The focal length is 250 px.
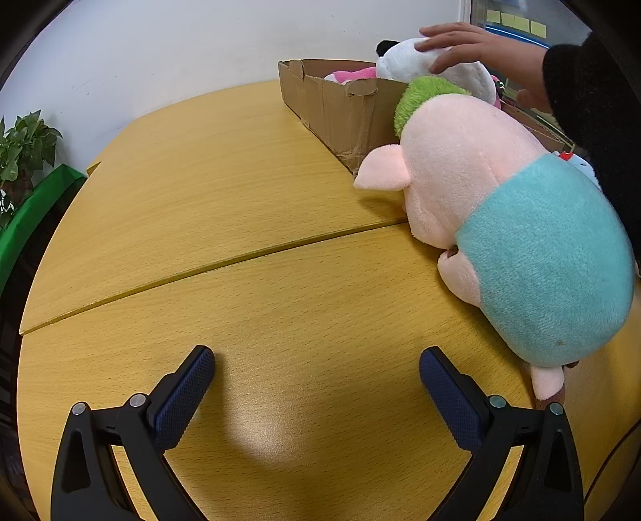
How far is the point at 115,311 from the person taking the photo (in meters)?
0.128

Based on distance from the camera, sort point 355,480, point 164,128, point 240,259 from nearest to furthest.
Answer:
point 355,480, point 240,259, point 164,128

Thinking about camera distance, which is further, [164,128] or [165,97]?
[165,97]

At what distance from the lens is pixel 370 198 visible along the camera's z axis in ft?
0.636

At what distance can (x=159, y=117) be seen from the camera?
1.545 feet

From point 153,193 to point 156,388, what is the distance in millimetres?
224

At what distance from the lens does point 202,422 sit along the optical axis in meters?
0.095

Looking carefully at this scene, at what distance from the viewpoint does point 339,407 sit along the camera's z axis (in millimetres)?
103

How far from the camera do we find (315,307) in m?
0.134

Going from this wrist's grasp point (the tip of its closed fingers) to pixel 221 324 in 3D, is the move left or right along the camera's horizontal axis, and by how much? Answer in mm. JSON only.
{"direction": "left", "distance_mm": 54}

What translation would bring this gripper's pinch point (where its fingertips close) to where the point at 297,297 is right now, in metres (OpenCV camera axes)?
(-0.012, -0.022, 0.008)

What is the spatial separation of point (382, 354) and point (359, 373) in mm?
15

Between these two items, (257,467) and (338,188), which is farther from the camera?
(338,188)

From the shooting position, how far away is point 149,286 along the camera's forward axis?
14.1cm

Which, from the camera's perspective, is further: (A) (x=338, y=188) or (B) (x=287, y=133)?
(B) (x=287, y=133)

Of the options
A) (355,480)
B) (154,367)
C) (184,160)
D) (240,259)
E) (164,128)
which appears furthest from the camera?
(164,128)

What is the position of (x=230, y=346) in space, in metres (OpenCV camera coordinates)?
(-0.046, 0.037, 0.120)

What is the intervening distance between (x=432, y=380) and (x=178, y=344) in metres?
0.132

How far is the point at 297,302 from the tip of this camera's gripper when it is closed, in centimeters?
2.3

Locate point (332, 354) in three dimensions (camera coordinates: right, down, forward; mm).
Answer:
(7, 39, 118)

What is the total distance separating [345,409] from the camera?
10.2 centimetres

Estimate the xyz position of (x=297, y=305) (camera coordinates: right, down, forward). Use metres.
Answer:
(-0.011, 0.016, 0.135)

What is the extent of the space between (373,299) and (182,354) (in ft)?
0.364

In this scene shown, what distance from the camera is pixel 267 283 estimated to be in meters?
0.144

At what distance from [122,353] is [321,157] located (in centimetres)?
24.8

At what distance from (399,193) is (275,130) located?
0.208m

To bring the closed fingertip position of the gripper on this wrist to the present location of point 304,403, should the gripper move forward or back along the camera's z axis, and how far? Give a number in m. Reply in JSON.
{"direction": "back", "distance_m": 0.027}
